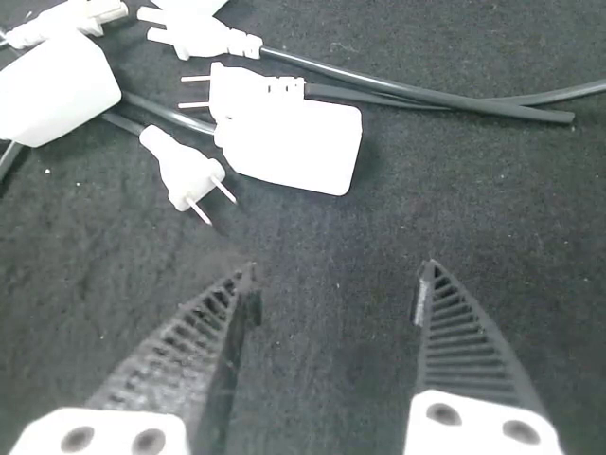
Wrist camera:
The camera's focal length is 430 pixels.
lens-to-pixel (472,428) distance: 2.9 in
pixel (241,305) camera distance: 4.5 in
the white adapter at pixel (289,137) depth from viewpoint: 6.4 in
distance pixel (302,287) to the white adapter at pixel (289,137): 2.3 in
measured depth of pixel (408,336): 6.1 in
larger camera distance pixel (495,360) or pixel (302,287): Pixel (302,287)
